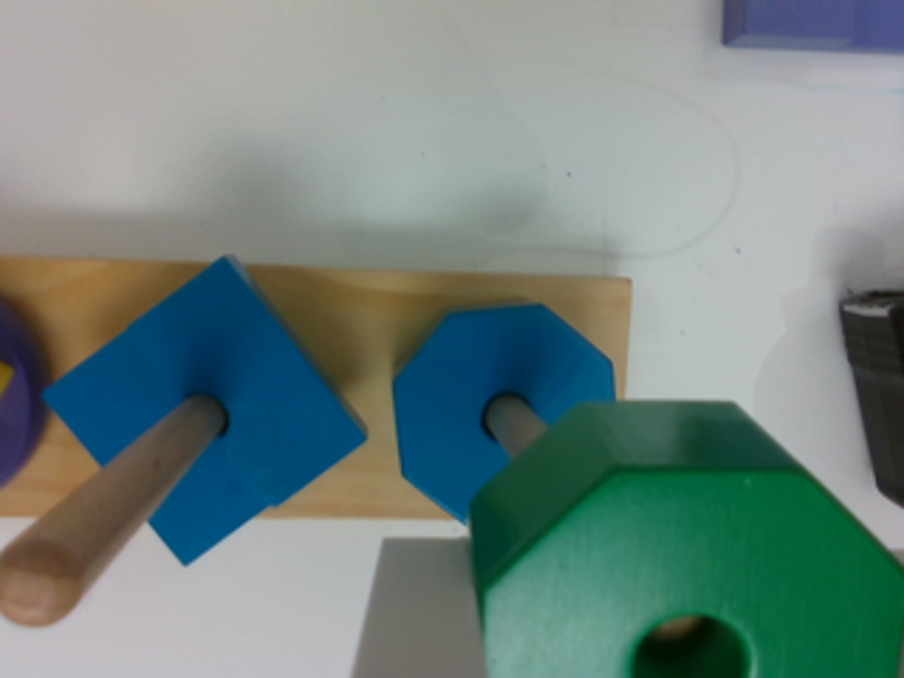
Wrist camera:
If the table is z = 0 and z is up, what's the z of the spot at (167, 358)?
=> 5.5 centimetres
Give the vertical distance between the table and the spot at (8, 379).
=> 4.0 centimetres
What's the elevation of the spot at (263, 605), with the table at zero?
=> 0.0 centimetres
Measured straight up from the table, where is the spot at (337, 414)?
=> 5.4 centimetres
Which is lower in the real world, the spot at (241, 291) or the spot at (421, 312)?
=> the spot at (421, 312)
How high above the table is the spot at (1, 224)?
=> 0.0 centimetres
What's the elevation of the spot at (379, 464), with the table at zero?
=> 1.7 centimetres
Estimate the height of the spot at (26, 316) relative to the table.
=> 2.0 centimetres
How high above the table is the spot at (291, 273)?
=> 1.8 centimetres
